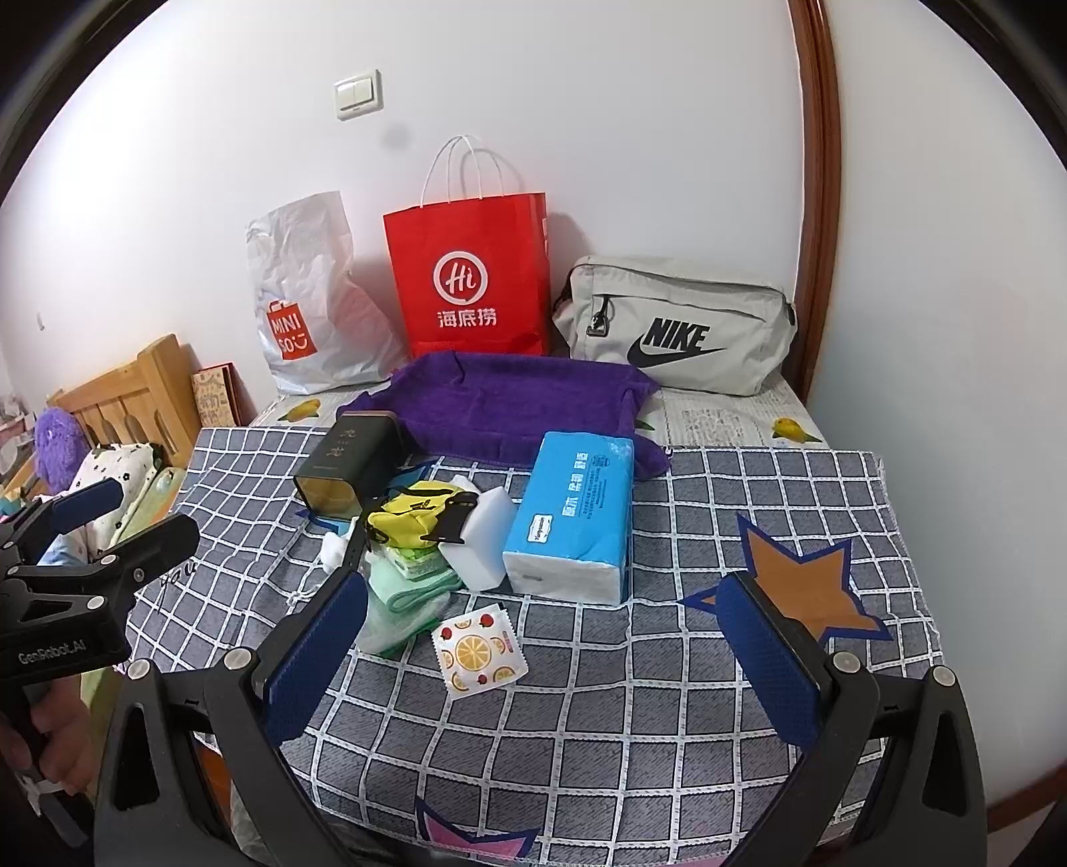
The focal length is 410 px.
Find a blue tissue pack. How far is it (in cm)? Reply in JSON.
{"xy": [565, 549], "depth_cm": 29.2}
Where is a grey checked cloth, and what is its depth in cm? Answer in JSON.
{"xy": [635, 745], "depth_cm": 21.2}
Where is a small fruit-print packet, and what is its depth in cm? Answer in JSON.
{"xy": [475, 645], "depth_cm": 28.2}
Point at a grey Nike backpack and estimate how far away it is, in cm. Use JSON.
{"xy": [701, 329], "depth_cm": 53.3}
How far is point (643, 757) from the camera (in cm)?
20.6
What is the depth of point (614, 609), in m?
0.307
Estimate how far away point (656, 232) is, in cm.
61.5
